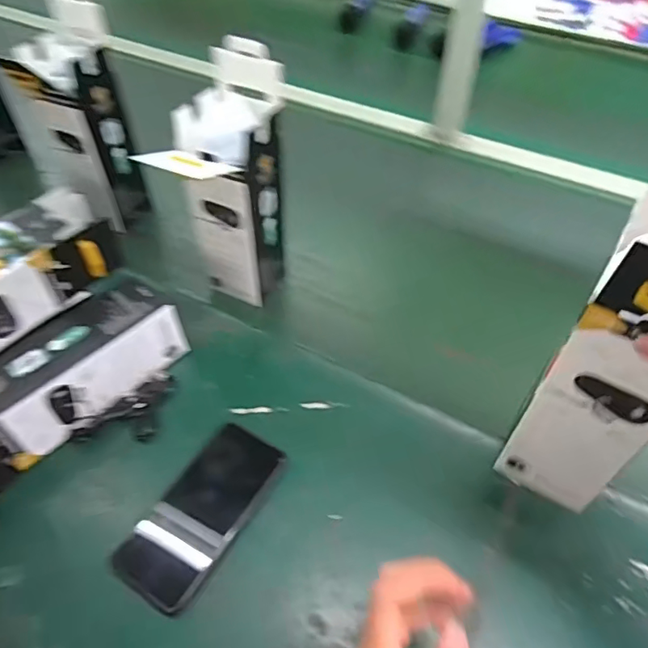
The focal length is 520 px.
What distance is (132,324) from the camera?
1.745 feet

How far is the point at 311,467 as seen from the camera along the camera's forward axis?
500mm

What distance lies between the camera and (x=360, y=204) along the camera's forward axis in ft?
2.800

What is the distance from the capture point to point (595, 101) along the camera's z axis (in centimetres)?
124.8

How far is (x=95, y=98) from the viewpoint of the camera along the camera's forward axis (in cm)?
64.1

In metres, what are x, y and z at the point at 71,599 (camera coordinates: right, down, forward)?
(-0.207, 0.227, 0.430)

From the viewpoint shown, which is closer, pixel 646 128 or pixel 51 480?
pixel 51 480

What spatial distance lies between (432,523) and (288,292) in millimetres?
348

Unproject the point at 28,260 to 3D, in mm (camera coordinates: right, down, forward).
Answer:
(-277, -60, 491)

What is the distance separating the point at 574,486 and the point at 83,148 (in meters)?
0.658

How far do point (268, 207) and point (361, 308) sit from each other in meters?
0.187

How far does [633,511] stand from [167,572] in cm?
41.9

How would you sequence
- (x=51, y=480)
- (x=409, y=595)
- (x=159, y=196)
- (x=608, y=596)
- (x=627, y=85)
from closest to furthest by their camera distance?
(x=409, y=595), (x=608, y=596), (x=51, y=480), (x=159, y=196), (x=627, y=85)

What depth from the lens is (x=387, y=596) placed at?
0.312 metres

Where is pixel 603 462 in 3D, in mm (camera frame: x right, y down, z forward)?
(199, 98, 371)

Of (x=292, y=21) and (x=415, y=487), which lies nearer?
(x=415, y=487)

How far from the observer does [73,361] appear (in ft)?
1.652

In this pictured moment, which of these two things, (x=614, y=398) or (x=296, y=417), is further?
(x=296, y=417)

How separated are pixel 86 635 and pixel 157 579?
0.063m

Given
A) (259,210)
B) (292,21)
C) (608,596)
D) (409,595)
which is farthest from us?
(292,21)

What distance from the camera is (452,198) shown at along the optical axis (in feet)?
2.734

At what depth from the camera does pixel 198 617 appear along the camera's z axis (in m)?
0.422

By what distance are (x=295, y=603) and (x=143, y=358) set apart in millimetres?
286
